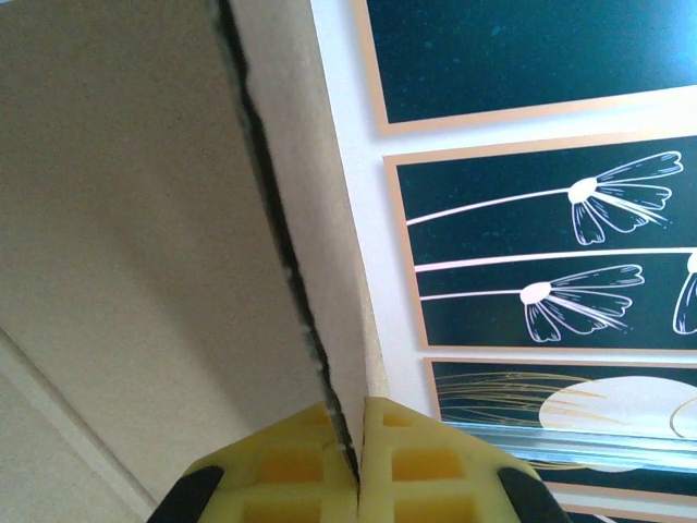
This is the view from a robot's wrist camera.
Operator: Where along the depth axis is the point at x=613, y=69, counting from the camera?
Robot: approximately 313 mm
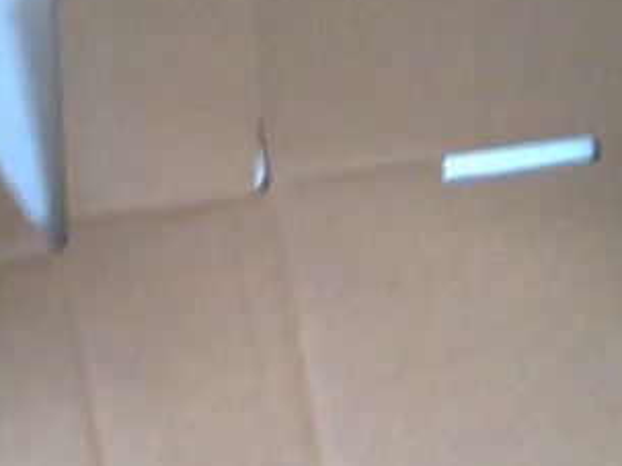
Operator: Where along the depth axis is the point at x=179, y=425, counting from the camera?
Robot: approximately 164 mm
